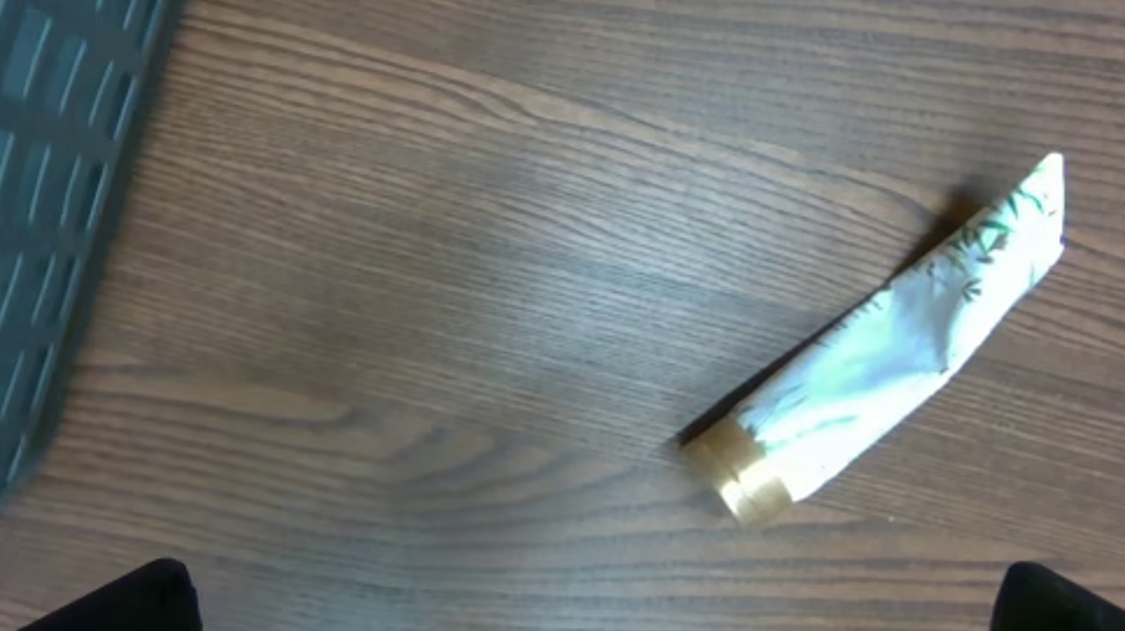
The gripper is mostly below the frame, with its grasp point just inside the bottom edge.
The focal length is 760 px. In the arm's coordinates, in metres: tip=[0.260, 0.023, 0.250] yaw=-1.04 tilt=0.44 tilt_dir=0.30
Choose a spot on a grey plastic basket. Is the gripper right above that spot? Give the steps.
Grey plastic basket: at (8, 12)
Where the gripper would land: (521, 396)
Error right in the image ~ -0.142 m
Error up in the image ~ 0.117 m
Image right, in the arm's axes = (cos(yaw), sin(yaw)) = (cos(-1.04), sin(-1.04)) = (0.506, -0.862)
Image up, in the arm's axes = (-sin(yaw), cos(yaw)) = (0.862, 0.506)
Move = error right * image right + error up * image up = -0.142 * (0.506, -0.862) + 0.117 * (0.862, 0.506) = (0.029, 0.182) m
Target = tip + move = (0.260, 0.023) + (0.029, 0.182) = (0.289, 0.205) m
Distance to move = sqrt(0.029**2 + 0.182**2) = 0.184 m
Lined up (within 0.02 m)? 0.184 >= 0.02, so no
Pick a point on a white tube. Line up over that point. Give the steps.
White tube: at (897, 345)
Where the gripper would land: (521, 396)
Error right in the image ~ 0.170 m
Error up in the image ~ 0.024 m
Image right, in the arm's axes = (cos(yaw), sin(yaw)) = (cos(-1.04), sin(-1.04)) = (0.506, -0.862)
Image up, in the arm's axes = (-sin(yaw), cos(yaw)) = (0.862, 0.506)
Move = error right * image right + error up * image up = 0.170 * (0.506, -0.862) + 0.024 * (0.862, 0.506) = (0.107, -0.134) m
Target = tip + move = (0.260, 0.023) + (0.107, -0.134) = (0.367, -0.111) m
Distance to move = sqrt(0.107**2 + (-0.134)**2) = 0.171 m
Lined up before moving (within 0.02 m)? 0.171 >= 0.02, so no
